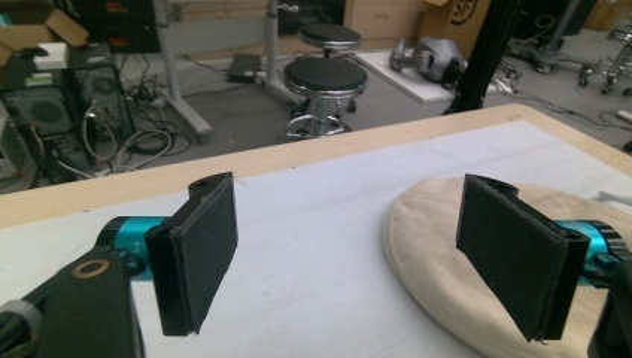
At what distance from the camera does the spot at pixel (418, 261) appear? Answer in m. 0.237 metres
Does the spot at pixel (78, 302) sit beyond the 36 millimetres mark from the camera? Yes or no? Yes
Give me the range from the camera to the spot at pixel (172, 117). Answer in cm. 167.6 centimetres
